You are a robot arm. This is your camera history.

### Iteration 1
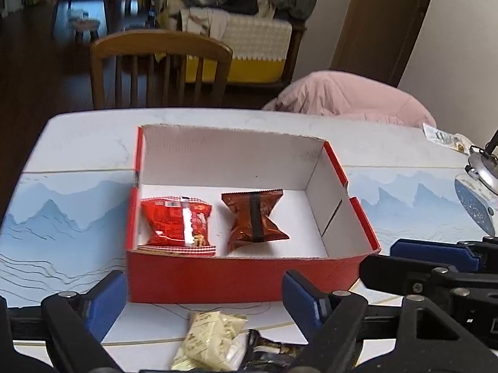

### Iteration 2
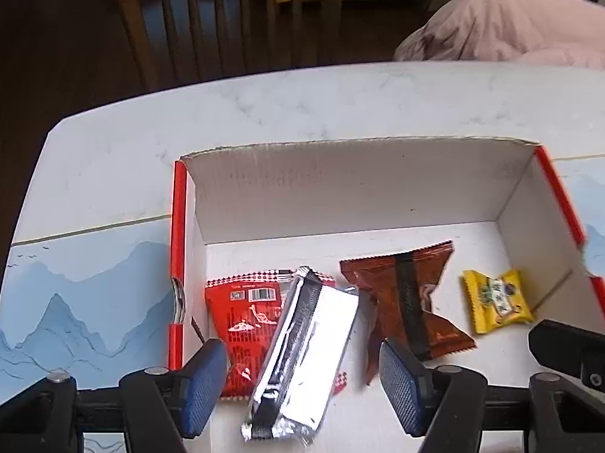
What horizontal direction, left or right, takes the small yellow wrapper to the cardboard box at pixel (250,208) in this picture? left
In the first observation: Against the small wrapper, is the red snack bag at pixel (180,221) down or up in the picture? up
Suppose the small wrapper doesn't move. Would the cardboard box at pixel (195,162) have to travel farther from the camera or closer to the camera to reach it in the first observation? closer
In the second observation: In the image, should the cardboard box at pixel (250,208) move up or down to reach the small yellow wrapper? down
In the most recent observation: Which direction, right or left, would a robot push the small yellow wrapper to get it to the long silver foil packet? left
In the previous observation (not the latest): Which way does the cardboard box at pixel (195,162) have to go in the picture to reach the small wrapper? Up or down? down
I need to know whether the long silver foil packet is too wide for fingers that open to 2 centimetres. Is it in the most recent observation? yes
